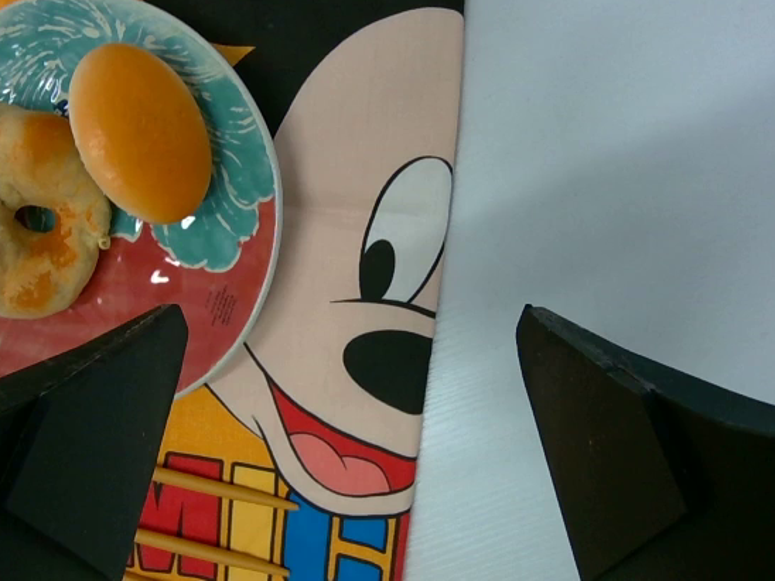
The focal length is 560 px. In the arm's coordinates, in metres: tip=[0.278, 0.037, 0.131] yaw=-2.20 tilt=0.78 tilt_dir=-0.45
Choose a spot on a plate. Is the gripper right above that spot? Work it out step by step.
Plate: pixel (208, 263)
Where the gripper would land: (398, 258)
Error right in the image ≈ -0.095 m
Error up in the image ≈ -0.002 m
Image right, in the arm's axes = (cos(yaw), sin(yaw)) = (cos(-2.20), sin(-2.20)) = (-0.589, -0.808)
Image up, in the arm's axes = (-sin(yaw), cos(yaw)) = (0.808, -0.589)
Move = error right × image right + error up × image up = -0.095 × (-0.589, -0.808) + (-0.002) × (0.808, -0.589) = (0.054, 0.078) m
Target = tip + move = (0.278, 0.037) + (0.054, 0.078) = (0.332, 0.115) m
Length of the move = √(0.054² + 0.078²) = 0.095 m
Lined up (within 0.02 m)? 0.095 ≥ 0.02, so no
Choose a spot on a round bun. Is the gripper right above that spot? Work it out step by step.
Round bun: pixel (136, 120)
Where the gripper would land: (398, 258)
Error right in the image ≈ -0.109 m
Error up in the image ≈ 0.065 m
Image right, in the arm's axes = (cos(yaw), sin(yaw)) = (cos(-2.20), sin(-2.20)) = (-0.589, -0.808)
Image up, in the arm's axes = (-sin(yaw), cos(yaw)) = (0.808, -0.589)
Move = error right × image right + error up × image up = -0.109 × (-0.589, -0.808) + 0.065 × (0.808, -0.589) = (0.117, 0.050) m
Target = tip + move = (0.278, 0.037) + (0.117, 0.050) = (0.395, 0.087) m
Length of the move = √(0.117² + 0.050²) = 0.127 m
Lined up (within 0.02 m)? 0.127 ≥ 0.02, so no
